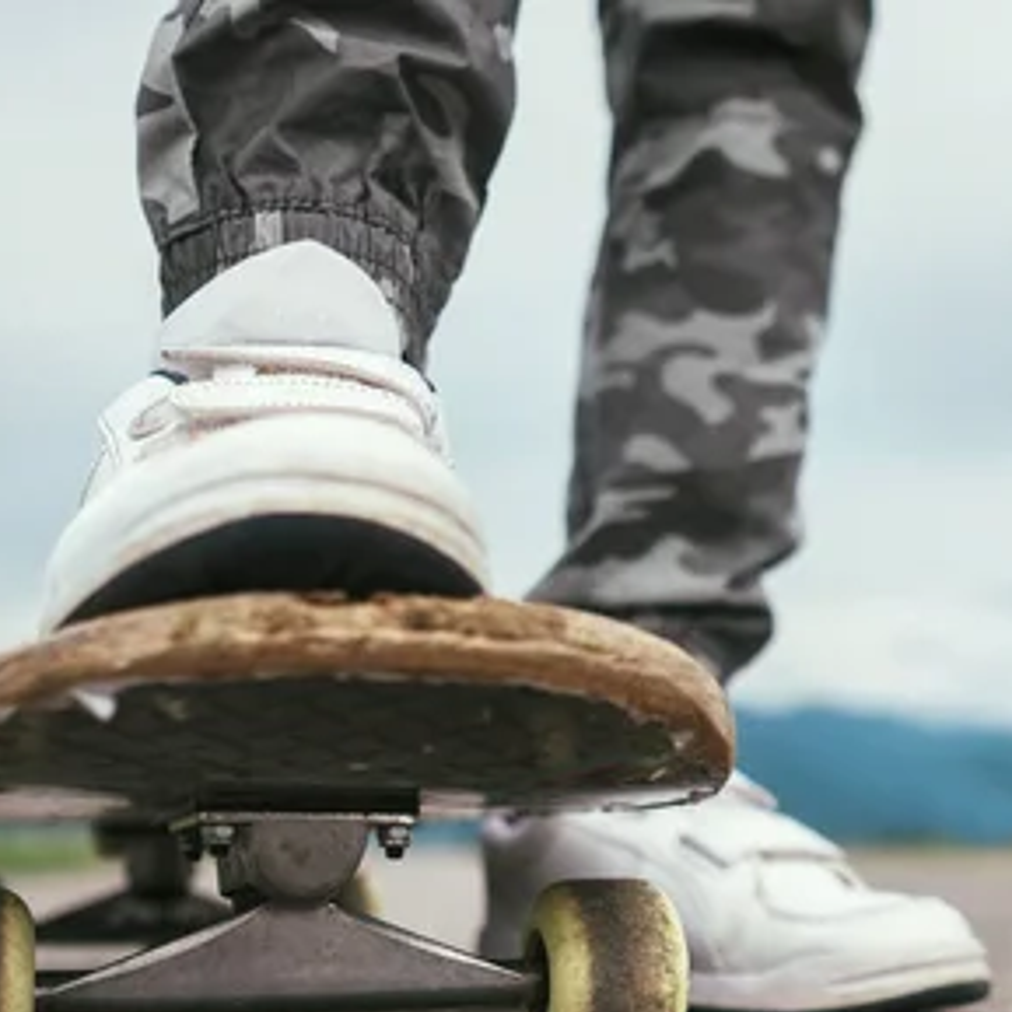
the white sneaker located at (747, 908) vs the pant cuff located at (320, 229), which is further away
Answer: The white sneaker.
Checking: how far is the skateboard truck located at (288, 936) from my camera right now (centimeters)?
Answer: Around 83.5 centimeters.
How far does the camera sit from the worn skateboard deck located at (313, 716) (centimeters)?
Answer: Around 74.8 centimeters.
